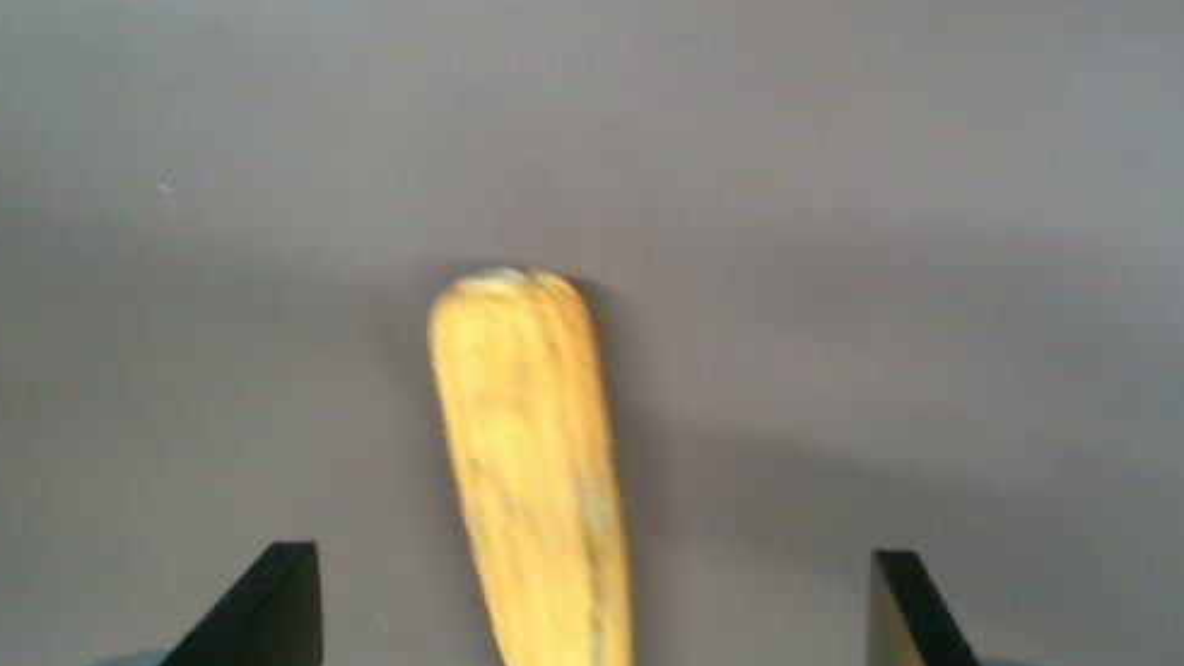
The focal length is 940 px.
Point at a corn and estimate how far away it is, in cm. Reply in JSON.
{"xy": [510, 334], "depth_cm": 27.7}
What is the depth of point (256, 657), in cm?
12.6
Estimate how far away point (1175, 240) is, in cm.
30.5
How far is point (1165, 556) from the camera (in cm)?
32.4
